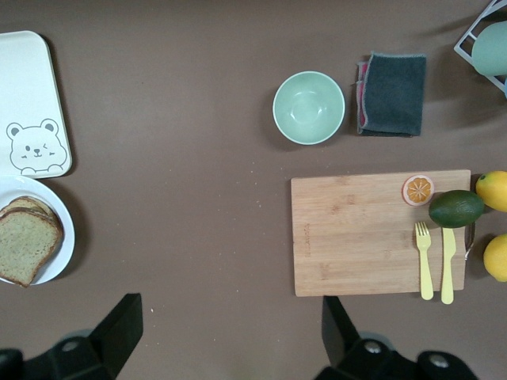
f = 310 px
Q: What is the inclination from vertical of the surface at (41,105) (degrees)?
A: 89
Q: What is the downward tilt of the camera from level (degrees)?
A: 80
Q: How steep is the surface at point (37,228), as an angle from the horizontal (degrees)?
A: 17
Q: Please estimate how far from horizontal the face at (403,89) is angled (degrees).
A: 7
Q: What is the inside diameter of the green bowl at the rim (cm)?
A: 11.0
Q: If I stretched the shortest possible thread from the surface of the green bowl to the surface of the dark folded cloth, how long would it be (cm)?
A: 2.8
